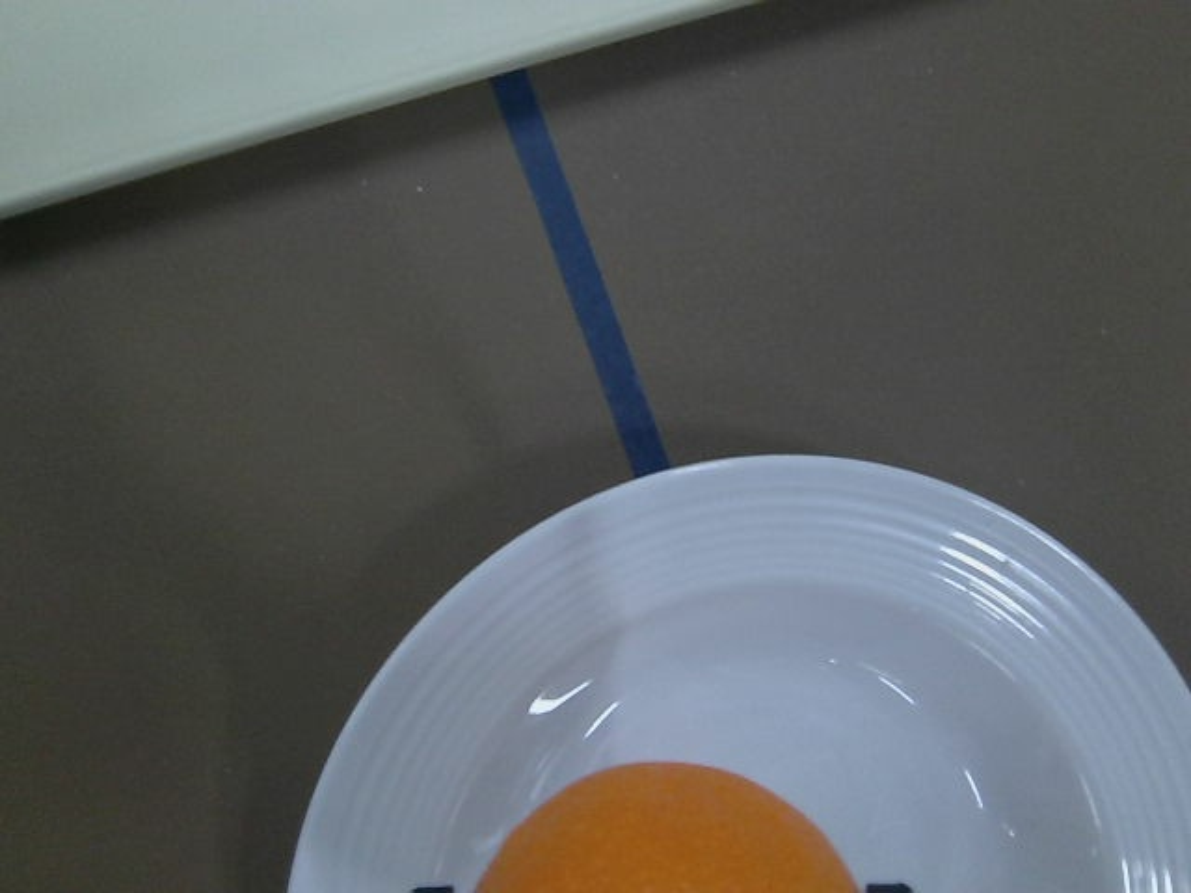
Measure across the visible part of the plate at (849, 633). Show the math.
Physical span ≈ 17.5 cm
Edges: (378, 674), (1177, 674)
Span in pixels = 1177 − 378 = 799 px
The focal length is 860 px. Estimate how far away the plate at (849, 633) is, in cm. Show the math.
Distance = focal length × physical span / span in pixels = 860 × 17.5 / 799 = 18.8 cm
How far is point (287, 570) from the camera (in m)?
0.21
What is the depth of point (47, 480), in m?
0.21
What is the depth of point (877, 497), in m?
0.19
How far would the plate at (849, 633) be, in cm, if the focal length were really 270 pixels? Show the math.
Distance = focal length × physical span / span in pixels = 270 × 17.5 / 799 = 5.9 cm
